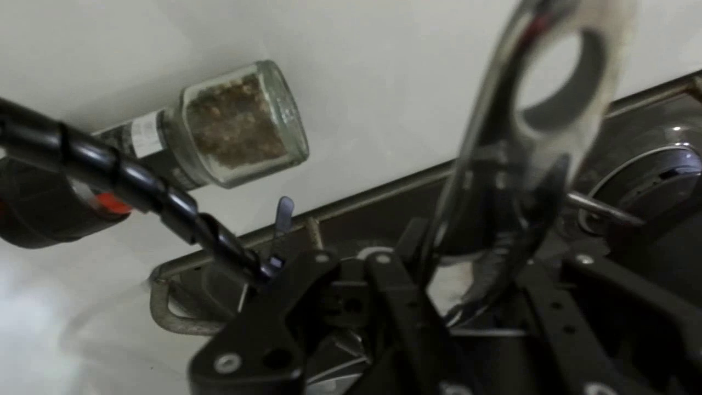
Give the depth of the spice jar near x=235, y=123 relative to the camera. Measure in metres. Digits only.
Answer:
0.149
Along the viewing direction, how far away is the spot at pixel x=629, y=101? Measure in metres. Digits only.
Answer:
0.217
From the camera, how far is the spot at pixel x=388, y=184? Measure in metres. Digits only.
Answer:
0.228
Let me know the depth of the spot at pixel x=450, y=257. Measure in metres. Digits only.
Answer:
0.105
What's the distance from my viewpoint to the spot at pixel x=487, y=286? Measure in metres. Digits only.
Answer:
0.107
